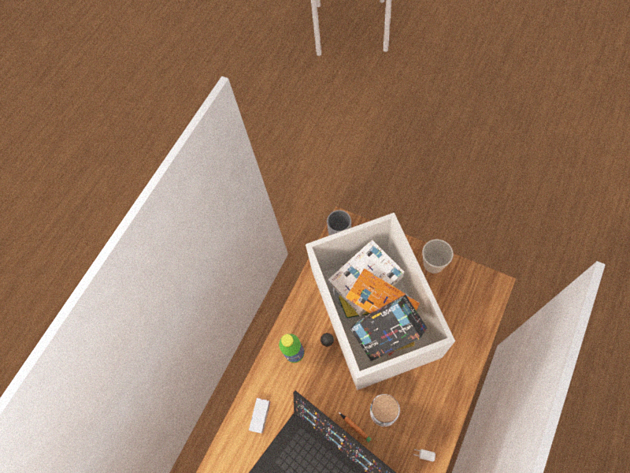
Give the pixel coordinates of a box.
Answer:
[388,328]

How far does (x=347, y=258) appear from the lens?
5.145 ft

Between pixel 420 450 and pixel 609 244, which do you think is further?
pixel 609 244

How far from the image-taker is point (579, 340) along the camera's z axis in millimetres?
1202

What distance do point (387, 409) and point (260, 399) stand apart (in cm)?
35.8

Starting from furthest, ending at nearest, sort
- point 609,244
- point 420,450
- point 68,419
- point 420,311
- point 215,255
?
point 609,244 > point 215,255 > point 420,311 > point 420,450 > point 68,419

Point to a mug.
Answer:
(338, 221)

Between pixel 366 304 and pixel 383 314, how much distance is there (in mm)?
81

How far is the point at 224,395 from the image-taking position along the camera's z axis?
7.229 ft

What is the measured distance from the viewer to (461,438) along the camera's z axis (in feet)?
6.760

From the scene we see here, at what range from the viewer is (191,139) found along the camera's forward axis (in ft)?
4.199

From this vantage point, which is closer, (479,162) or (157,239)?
(157,239)

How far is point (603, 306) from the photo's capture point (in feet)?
7.311

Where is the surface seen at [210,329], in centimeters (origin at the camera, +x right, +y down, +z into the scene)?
(-38.7, 34.3, 189.8)

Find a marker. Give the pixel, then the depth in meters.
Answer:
(355, 427), 1.393 meters

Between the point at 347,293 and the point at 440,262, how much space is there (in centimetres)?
34.8

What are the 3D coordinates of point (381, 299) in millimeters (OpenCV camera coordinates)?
(174, 164, 1341)

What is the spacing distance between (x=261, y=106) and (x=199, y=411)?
1.605 meters

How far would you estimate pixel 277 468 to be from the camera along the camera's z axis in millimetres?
1367

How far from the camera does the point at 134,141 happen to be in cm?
278.6
